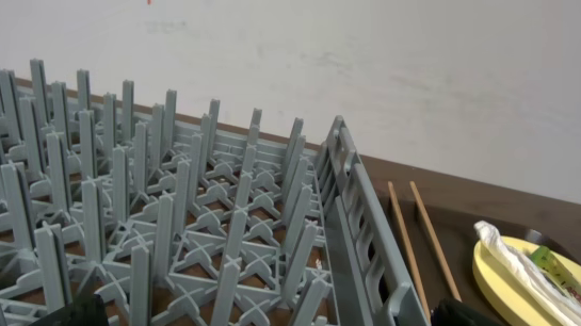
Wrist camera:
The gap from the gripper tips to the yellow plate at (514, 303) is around 38.7 centimetres.
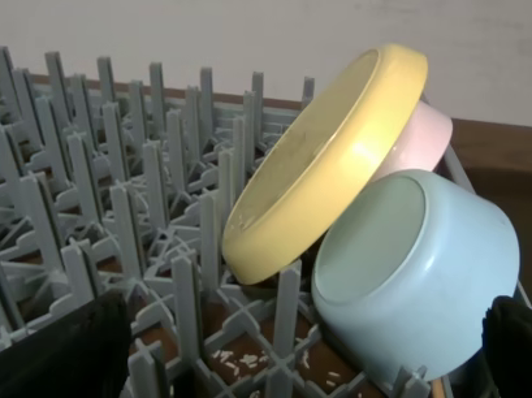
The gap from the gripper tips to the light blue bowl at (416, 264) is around 11.0 centimetres.
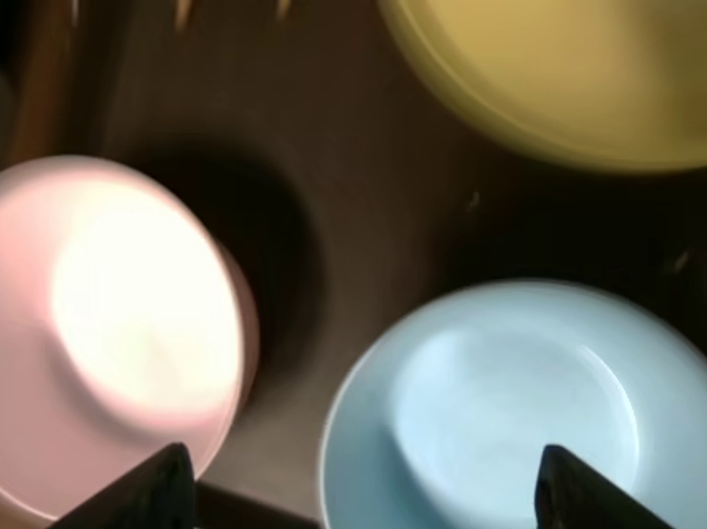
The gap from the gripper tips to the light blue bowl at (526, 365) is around 12.0 centimetres.
